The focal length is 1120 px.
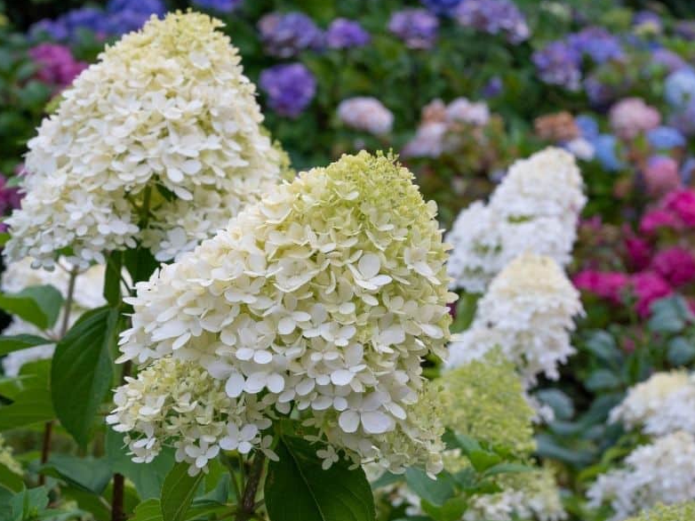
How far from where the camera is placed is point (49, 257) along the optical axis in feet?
5.18

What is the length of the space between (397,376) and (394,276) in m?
0.11

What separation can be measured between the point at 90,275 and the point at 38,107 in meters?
1.95

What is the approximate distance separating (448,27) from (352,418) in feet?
18.3

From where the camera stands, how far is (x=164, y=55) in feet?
5.42

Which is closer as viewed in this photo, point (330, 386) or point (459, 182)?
point (330, 386)

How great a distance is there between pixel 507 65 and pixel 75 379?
514 cm

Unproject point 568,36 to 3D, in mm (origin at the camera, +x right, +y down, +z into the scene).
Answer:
(1397, -1419, 7110)

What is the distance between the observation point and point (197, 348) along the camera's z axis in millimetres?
1177

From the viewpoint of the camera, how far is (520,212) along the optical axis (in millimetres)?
2733

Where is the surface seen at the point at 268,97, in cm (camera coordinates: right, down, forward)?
(-39, -81, 558)

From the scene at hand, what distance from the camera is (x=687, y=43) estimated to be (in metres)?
7.44

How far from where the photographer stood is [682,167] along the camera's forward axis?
5.78 meters

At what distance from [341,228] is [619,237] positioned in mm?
3762

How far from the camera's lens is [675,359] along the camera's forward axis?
3412mm

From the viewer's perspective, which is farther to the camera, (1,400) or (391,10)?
(391,10)

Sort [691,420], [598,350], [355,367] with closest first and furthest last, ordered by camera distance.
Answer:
1. [355,367]
2. [691,420]
3. [598,350]

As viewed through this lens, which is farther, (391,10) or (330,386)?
(391,10)

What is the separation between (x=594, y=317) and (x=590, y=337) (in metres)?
0.22

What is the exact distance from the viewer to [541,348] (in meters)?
2.42

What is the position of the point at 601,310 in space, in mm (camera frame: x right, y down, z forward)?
(905, 179, 4010)

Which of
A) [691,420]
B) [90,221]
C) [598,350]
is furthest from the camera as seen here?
[598,350]

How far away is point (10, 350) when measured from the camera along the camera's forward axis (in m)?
1.61
